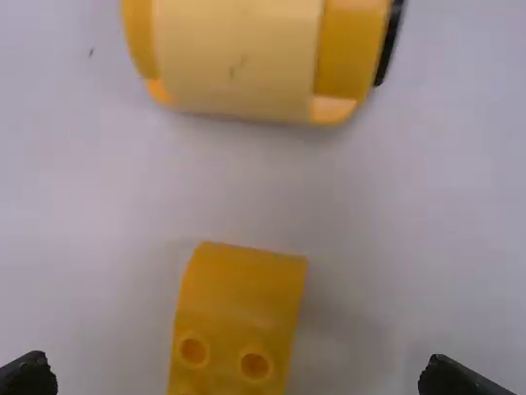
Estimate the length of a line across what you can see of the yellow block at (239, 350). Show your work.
True size ~ 3.0 cm
Edges: (173, 338), (289, 360)
Size in the image = sqrt((289 - 173)**2 + (360 - 338)**2) = 118 px
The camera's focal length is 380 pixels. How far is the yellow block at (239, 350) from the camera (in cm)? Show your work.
Depth = focal length * true size / size in the image = 380 * 3.0 / 118 = 9.7 cm
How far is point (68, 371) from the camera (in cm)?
13.6
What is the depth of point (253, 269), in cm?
9.9
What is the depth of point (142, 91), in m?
0.113
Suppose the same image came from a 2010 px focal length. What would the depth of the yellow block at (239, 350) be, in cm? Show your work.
Depth = focal length * true size / size in the image = 2010 * 3.0 / 118 = 51.1 cm
